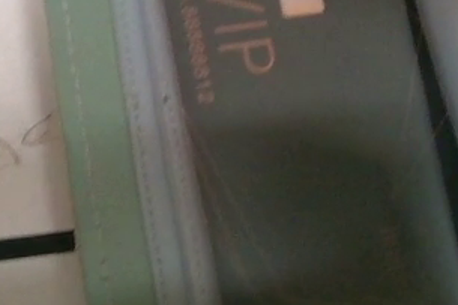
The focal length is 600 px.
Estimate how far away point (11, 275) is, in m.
0.104
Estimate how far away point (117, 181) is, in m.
0.104
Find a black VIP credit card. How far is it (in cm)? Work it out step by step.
Position in the image: (329, 211)
Edge pixels: (200, 196), (450, 123)
Apparent size = sqrt((450 - 200)^2 + (196 - 123)^2) = 260 px
Actual size: about 5.1 cm
Depth = focal length * actual size / apparent size = 600 * 5.1 / 260 = 11.8 cm
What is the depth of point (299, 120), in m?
0.109
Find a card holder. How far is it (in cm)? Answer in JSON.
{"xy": [77, 181], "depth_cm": 10.3}
